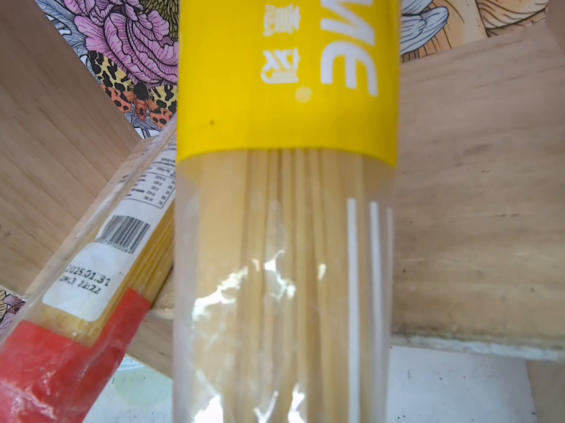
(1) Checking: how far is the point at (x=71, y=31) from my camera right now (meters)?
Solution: I'd estimate 0.452 m.
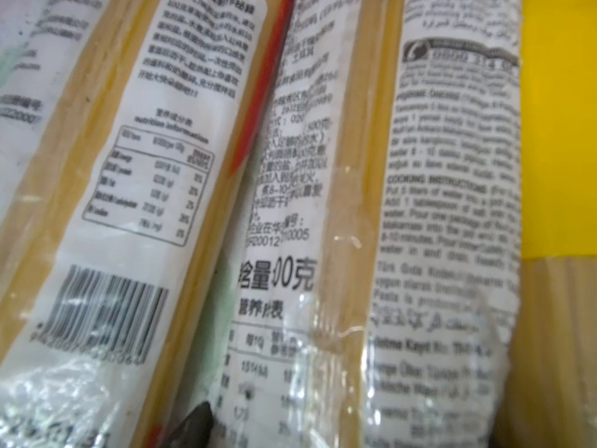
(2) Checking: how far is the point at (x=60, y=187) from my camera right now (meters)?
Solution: I'd estimate 0.100 m.
